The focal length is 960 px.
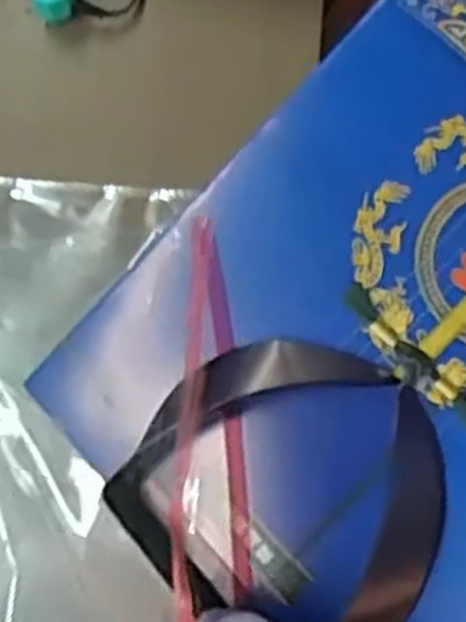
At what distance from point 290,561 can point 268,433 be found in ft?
0.202

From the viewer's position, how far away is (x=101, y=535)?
0.508 meters

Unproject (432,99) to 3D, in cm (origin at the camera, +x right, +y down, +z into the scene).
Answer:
(10.0, -10.6, 46.5)

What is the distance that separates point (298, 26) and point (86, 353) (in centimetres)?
26.1

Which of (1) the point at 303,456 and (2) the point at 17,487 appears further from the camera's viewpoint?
(2) the point at 17,487

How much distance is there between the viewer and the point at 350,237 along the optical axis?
1.581 feet

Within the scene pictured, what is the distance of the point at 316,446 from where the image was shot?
48.2cm

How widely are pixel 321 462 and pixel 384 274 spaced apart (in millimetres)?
97

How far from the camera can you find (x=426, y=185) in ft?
1.541

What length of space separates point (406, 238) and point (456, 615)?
179 mm

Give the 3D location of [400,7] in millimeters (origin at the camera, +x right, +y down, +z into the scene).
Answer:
(85, -155, 470)

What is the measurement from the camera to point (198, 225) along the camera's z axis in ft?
1.635

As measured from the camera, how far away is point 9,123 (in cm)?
64.1

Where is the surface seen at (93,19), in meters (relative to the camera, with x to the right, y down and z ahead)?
(-0.090, -0.188, 0.612)

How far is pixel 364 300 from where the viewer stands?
0.480m

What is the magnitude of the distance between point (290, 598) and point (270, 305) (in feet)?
0.465

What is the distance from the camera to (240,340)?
0.495 metres

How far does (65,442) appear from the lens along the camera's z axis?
1.724 ft

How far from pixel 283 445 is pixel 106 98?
0.273 m

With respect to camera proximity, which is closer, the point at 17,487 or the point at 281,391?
the point at 281,391
